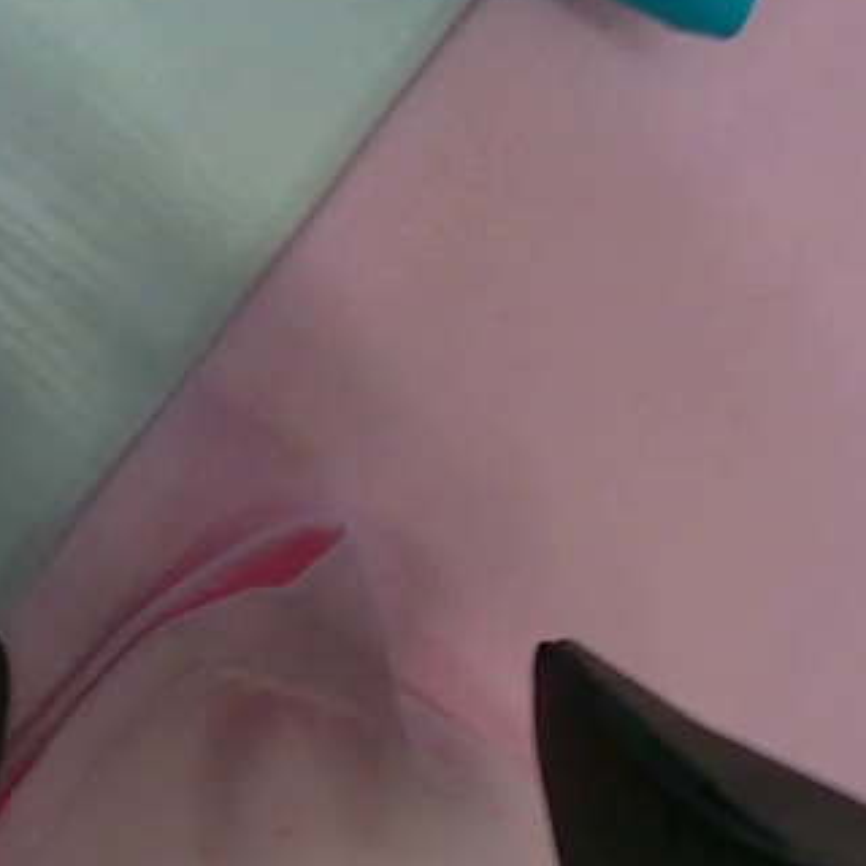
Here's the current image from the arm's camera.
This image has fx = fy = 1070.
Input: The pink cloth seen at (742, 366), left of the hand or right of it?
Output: right
